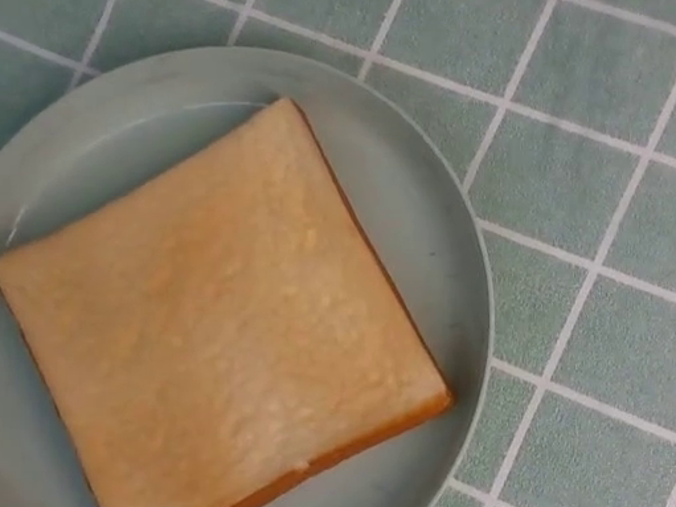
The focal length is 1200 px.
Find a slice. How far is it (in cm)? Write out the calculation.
Position in the image: (217, 327)
Edge pixels: (63, 422), (372, 251)
Span in pixels = sqrt((372 - 63)^2 + (422 - 251)^2) = 353 px
Actual span ≈ 11.3 cm
Depth = focal length * actual span / span in pixels = 1200 * 11.3 / 353 = 38.4 cm
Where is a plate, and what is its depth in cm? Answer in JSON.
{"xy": [146, 115], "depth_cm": 42.2}
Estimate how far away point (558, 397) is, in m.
0.377
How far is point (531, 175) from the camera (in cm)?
39.3
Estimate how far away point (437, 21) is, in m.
0.413
